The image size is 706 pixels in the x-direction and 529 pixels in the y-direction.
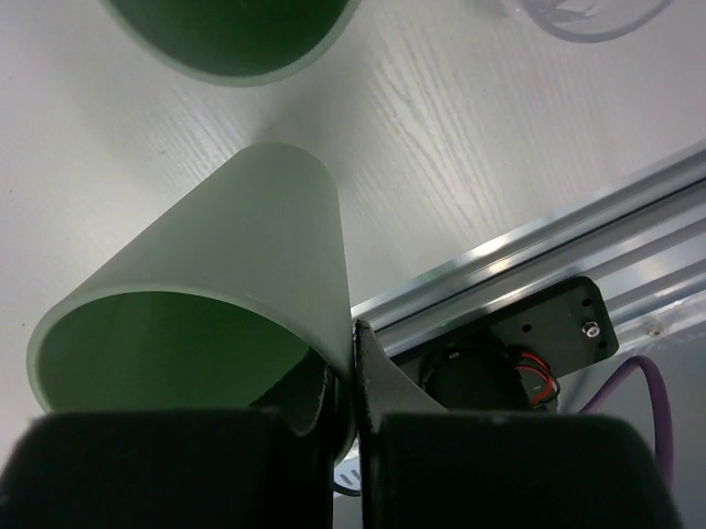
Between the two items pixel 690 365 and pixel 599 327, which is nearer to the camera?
pixel 599 327

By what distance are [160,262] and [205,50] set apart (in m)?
0.075

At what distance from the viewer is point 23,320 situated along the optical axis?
29.1 cm

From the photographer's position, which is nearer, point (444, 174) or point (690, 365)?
point (444, 174)

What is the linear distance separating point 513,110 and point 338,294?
0.162 metres

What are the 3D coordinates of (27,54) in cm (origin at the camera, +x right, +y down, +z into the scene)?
(-16.0, -10.4, 21.0)

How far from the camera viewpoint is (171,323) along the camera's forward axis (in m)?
0.154

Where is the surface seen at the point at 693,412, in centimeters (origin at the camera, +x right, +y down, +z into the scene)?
(27.4, 11.8, 34.1)

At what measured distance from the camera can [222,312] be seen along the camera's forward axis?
16.9cm

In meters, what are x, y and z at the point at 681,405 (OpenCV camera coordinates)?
(0.260, 0.110, 0.336)

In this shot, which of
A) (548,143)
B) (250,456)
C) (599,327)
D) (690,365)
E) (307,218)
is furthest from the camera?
(690,365)

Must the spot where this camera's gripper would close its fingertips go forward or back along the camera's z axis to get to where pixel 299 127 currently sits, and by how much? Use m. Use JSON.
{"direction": "forward", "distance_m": 0.080}

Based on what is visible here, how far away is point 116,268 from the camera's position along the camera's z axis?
10.1 centimetres

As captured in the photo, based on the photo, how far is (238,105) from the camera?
22.3 centimetres

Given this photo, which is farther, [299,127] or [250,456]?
[299,127]

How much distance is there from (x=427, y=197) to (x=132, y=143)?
0.544 feet

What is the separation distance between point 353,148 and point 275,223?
11.9cm

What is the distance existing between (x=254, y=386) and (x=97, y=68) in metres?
0.179

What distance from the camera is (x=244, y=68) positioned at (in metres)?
0.127

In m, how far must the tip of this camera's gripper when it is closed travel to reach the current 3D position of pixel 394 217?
0.121

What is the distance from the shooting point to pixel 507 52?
21.2cm

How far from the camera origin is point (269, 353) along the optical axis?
16.6cm

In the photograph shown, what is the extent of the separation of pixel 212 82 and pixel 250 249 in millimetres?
51

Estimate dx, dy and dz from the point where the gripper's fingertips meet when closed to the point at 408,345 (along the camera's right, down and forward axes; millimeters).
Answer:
(42, 35, 150)

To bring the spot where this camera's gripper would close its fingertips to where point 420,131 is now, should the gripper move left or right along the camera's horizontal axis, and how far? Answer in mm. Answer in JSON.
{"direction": "right", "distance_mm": 39}

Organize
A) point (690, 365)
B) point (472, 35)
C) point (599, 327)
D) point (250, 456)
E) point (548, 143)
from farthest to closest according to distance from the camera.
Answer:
point (690, 365)
point (599, 327)
point (548, 143)
point (472, 35)
point (250, 456)

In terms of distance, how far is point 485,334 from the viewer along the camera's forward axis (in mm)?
284
